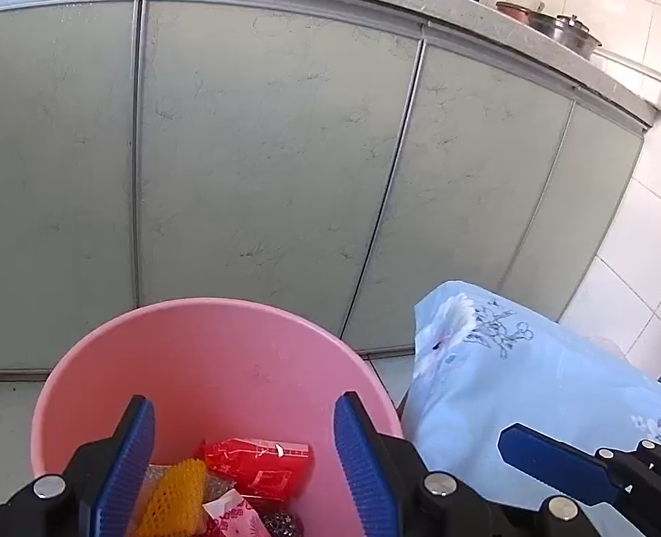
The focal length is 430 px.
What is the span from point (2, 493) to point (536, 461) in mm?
765

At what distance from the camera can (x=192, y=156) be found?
55.9 centimetres

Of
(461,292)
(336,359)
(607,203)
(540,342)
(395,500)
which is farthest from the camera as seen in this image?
(607,203)

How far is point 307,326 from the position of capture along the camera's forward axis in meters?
0.318

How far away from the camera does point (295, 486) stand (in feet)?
1.142

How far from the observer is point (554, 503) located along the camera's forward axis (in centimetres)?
7.2

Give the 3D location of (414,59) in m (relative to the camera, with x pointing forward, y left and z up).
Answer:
(0.590, -0.138, 0.311)

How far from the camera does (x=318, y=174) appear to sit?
2.130 ft

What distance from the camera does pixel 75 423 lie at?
22.7 centimetres

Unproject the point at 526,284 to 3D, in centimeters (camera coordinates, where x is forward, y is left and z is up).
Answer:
(103.1, -50.7, -3.4)

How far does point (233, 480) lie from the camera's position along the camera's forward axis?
326mm

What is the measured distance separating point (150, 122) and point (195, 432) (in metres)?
0.391

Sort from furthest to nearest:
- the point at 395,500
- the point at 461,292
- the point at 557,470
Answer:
the point at 461,292 → the point at 557,470 → the point at 395,500

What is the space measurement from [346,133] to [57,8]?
17.21 inches

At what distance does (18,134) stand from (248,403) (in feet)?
1.483

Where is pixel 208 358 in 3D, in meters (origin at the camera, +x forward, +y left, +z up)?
(0.336, 0.098, -0.073)

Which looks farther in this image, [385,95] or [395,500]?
[385,95]

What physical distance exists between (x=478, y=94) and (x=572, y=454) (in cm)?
65.4

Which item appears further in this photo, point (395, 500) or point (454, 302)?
point (454, 302)

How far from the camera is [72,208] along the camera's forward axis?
528mm

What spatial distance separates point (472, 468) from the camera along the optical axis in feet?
0.840

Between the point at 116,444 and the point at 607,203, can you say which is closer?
the point at 116,444

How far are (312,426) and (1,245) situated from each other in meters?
0.529
